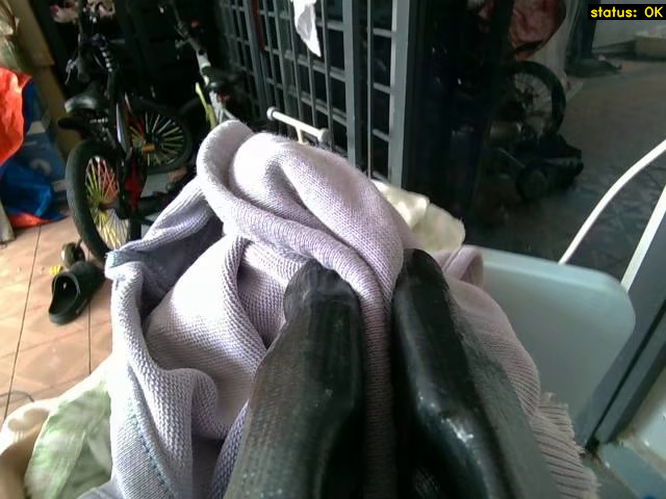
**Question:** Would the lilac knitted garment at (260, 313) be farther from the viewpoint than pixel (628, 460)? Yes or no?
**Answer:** No.

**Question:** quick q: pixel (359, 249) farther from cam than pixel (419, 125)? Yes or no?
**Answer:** No.

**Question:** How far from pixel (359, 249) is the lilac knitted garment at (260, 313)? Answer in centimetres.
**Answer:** 3cm.

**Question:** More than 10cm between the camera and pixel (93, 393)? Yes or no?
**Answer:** Yes.

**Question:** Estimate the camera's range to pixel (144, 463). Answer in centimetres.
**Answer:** 8cm.

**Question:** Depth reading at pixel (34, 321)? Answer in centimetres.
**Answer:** 122cm.

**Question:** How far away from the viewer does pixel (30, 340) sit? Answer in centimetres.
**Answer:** 116cm.

